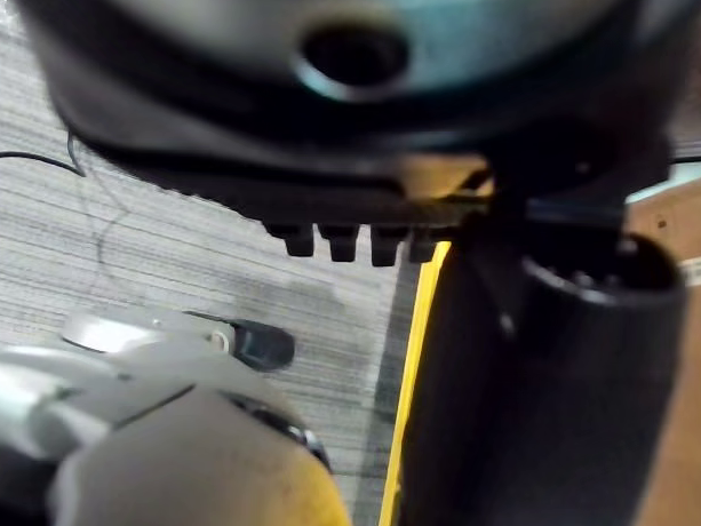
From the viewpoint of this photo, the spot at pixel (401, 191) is 6cm away.
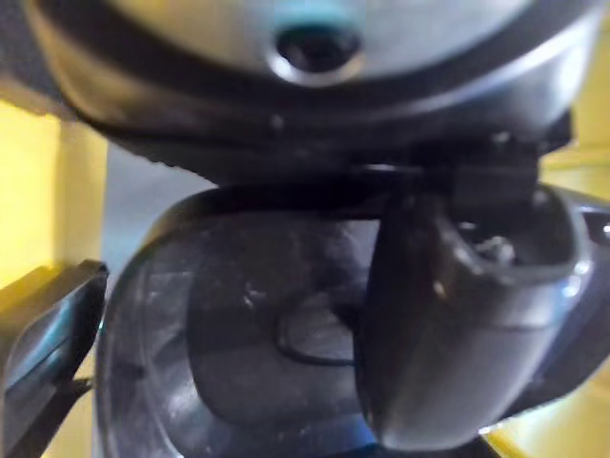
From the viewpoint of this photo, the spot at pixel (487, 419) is 6cm away.
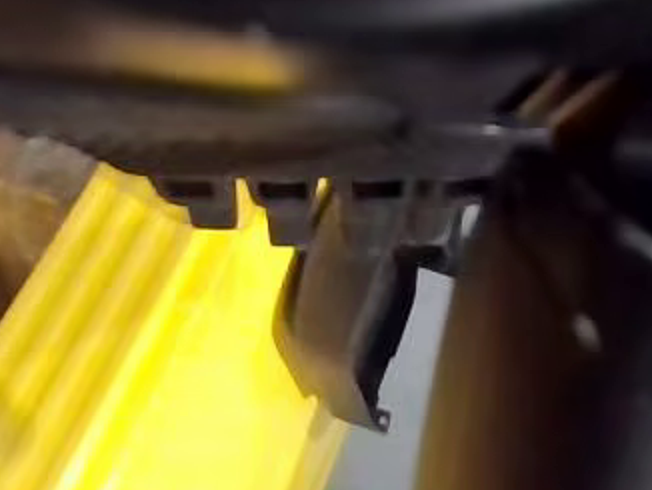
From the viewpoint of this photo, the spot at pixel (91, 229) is 19cm away.
